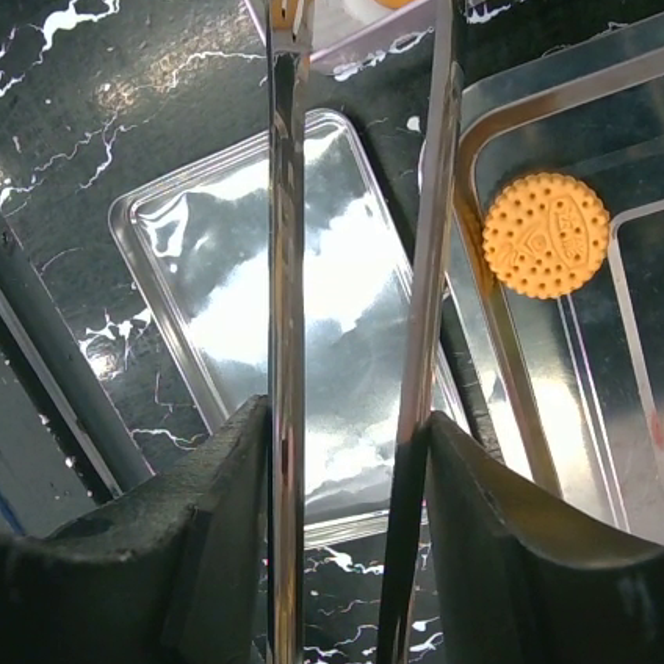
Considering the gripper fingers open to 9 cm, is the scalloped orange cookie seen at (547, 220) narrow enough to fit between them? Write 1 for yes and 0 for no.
1

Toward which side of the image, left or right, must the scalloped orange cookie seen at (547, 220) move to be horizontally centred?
Left

